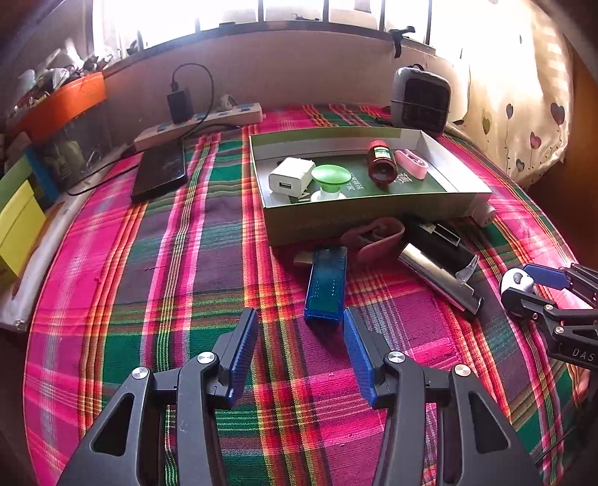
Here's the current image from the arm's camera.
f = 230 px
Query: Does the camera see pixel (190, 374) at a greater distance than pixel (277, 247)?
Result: No
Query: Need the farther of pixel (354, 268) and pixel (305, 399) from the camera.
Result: Pixel (354, 268)
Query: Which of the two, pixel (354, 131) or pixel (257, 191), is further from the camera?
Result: Pixel (354, 131)
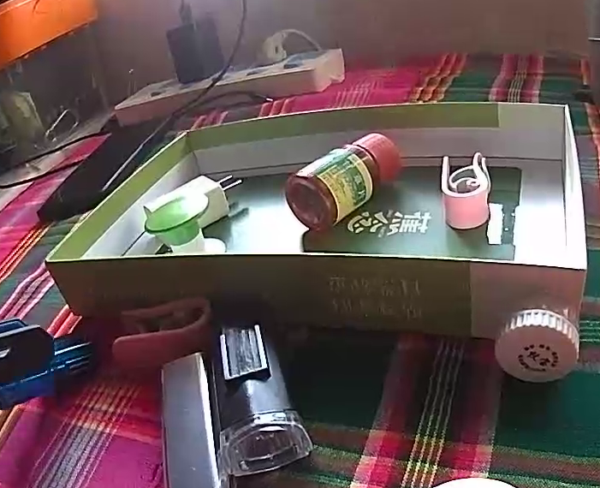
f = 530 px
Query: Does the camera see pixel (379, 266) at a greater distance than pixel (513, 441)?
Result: Yes
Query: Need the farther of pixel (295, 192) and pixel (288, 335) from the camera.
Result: Pixel (295, 192)
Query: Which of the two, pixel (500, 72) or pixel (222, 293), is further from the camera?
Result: Pixel (500, 72)
